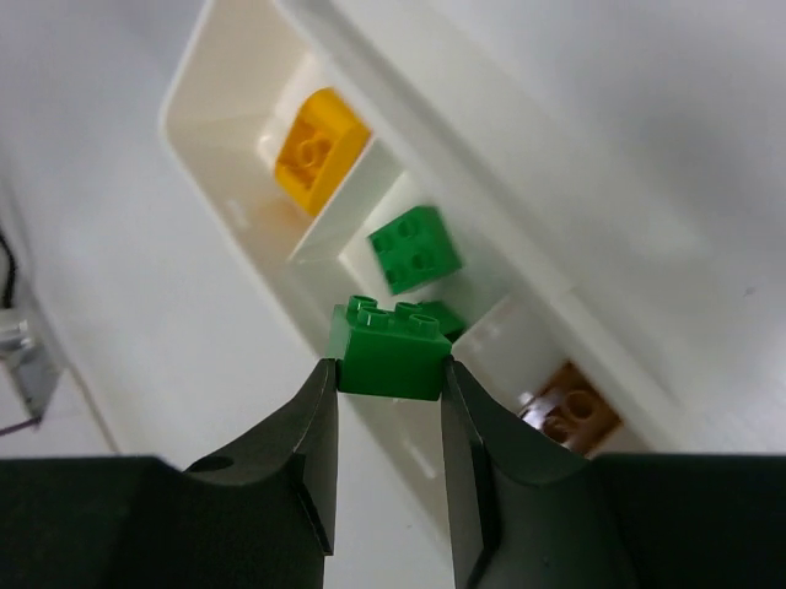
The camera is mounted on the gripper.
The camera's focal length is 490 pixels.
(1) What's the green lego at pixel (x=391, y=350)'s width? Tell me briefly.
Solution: Close to 3.8 cm.
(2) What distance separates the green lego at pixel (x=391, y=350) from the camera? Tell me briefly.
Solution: Around 13.9 cm.
